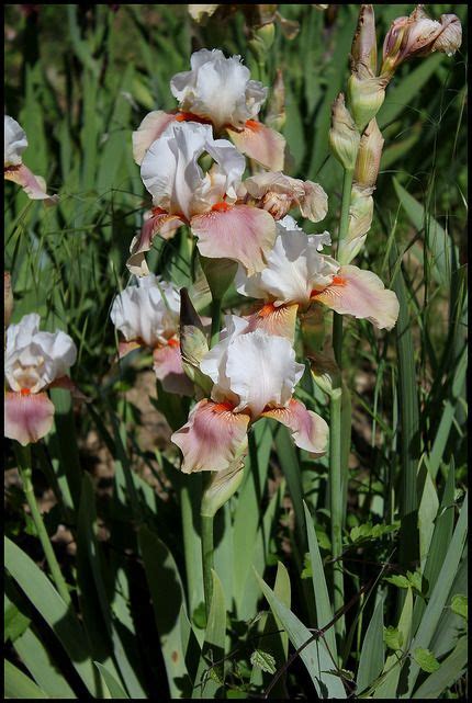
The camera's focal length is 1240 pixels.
Compute the depth of the unopened bud seen at (192, 342) in camera coordinates. Use inches.
=> 33.0 inches
So how far away from us is the flower cluster seen at (247, 244) in this picture? Use inches.
=> 31.9 inches
What's the distance from my viewpoint to the iris bloom seen at (313, 284)? Use inches.
=> 34.1 inches
Could you estimate how far the thick green stem seen at (336, 435) is from the camera? Use inches.
=> 36.0 inches
At what distance from the camera does the dried bud sheath seen at (344, 134) appear? Use inches.
=> 34.1 inches
Which has the lower depth value, the surface at (358, 111) or the surface at (267, 142)?
=> The surface at (358, 111)
In this picture, how far from the camera is the upright standard petal seen at (218, 89)? Use inches.
=> 38.1 inches
Next: the surface at (384, 321) or the surface at (260, 4), which is closer to the camera?
=> The surface at (384, 321)
